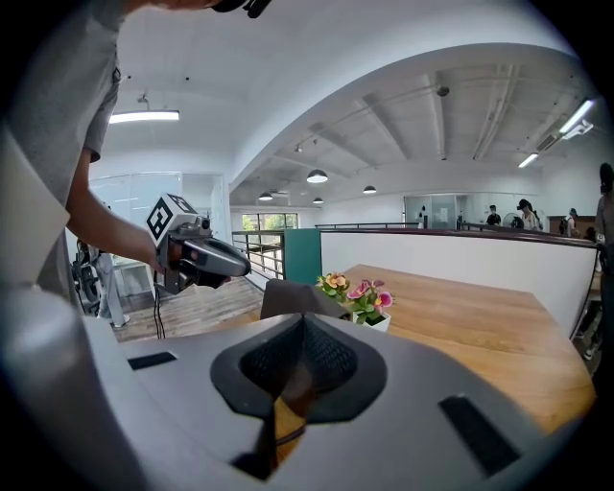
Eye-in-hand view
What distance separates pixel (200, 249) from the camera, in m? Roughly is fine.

0.18 m.

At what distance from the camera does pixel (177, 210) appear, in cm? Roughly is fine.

18 cm.

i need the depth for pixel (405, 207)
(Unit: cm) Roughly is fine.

600 cm.

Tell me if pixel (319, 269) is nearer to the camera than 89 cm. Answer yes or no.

No.

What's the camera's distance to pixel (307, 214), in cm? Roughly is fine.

737 cm.

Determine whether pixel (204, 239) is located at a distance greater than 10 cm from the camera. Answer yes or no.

Yes.

